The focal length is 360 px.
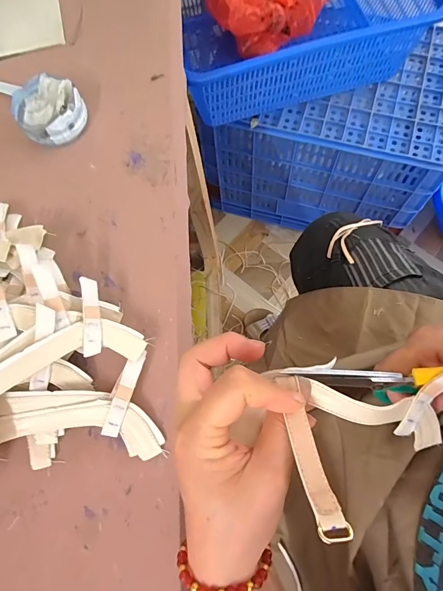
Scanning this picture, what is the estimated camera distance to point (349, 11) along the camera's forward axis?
872mm

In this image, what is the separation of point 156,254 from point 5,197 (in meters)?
0.17

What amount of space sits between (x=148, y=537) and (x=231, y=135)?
2.643 feet

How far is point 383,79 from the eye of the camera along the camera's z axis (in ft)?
2.60

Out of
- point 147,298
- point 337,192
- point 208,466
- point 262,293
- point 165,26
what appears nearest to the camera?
point 208,466

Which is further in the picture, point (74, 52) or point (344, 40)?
point (344, 40)

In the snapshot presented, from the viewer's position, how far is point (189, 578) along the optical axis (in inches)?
7.38

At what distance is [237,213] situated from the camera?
1140mm

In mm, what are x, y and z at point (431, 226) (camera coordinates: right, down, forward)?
(647, -209, 1102)

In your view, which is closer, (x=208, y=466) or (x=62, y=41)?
(x=208, y=466)

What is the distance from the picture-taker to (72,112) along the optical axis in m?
0.38

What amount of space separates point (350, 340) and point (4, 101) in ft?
1.65

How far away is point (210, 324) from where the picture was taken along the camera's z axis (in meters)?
0.93

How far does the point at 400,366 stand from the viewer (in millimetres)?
267

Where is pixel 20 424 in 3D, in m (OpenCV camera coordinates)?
(-0.160, 0.104, 0.287)

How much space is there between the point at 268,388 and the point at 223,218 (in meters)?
1.06

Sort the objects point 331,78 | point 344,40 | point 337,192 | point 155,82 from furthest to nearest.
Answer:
1. point 337,192
2. point 331,78
3. point 344,40
4. point 155,82

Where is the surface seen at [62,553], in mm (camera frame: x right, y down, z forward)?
(-126, 204, 278)

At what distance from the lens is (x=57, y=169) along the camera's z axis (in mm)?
396

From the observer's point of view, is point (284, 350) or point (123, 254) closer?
point (123, 254)

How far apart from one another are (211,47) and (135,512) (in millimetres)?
968

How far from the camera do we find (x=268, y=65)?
656 mm

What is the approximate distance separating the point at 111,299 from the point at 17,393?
0.11 metres
